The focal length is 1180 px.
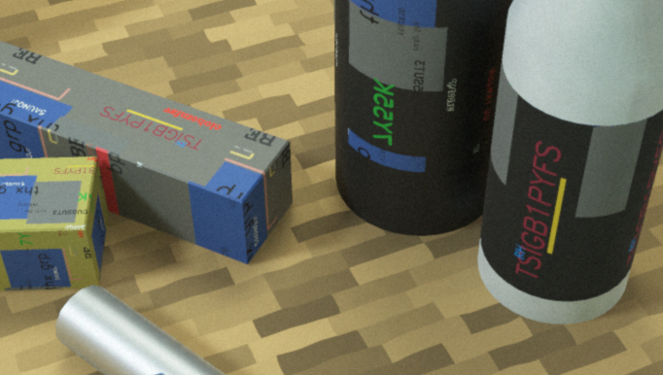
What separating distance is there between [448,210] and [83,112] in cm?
16.6

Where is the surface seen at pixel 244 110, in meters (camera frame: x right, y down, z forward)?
(-0.043, -0.038, 0.582)

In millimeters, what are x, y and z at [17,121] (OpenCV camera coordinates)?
(-137, -29, 521)

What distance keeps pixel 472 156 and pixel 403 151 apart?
3.1cm

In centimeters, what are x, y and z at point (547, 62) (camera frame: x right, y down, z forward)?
(7.4, -4.2, 40.1)

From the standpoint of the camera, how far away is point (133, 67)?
606mm

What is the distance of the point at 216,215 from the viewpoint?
1.634ft

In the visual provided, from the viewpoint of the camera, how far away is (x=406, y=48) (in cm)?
44.9

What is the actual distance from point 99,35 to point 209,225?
168 mm

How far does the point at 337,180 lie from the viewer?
1.769ft

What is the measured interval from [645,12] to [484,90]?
0.095 meters

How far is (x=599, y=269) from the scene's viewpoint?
0.466m

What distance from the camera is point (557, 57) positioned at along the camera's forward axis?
1.306 ft

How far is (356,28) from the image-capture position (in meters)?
0.458

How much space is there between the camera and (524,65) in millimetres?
410

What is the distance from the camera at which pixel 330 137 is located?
1.864 ft

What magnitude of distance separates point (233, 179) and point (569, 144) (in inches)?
5.75
